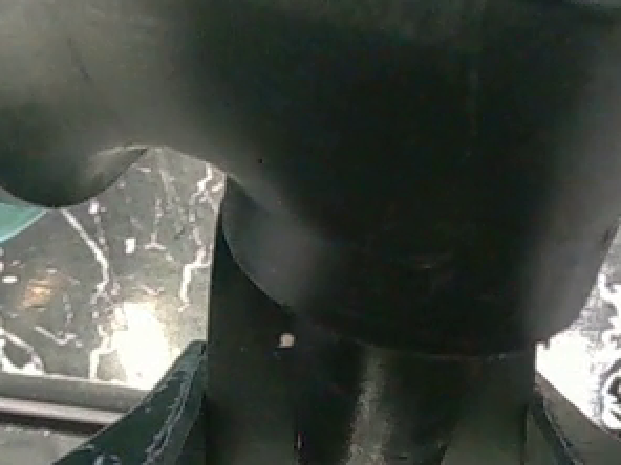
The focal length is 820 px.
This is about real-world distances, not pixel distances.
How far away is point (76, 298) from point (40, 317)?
0.094 feet

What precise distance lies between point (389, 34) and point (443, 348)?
0.139 feet

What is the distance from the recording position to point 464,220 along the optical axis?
0.258 ft

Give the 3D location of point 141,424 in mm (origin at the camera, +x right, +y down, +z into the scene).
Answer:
(-23, 26, 112)

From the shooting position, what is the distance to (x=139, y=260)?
15.36 inches

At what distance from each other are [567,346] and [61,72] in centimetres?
30.6

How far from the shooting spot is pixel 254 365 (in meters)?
0.117

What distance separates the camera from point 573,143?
7.0 centimetres

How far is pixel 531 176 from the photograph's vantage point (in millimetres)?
73

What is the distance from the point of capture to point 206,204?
0.360 metres

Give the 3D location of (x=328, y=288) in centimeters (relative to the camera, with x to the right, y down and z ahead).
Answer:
(0.2, 0.6, 9.1)

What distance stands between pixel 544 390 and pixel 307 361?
0.128ft

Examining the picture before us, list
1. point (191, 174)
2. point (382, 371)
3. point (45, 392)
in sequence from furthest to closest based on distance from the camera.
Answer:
point (45, 392)
point (191, 174)
point (382, 371)

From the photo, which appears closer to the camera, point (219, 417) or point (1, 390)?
point (219, 417)

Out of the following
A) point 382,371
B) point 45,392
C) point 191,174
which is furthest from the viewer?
point 45,392

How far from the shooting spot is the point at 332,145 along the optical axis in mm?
74

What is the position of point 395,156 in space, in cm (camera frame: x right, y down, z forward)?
(0.8, -0.7, 7.3)

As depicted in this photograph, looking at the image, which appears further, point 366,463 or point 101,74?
point 366,463

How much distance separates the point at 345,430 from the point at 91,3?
7.1cm

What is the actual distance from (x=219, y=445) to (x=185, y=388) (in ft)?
0.033

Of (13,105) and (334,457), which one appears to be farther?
(334,457)

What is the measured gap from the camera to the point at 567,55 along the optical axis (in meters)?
0.063

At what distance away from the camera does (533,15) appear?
60 millimetres
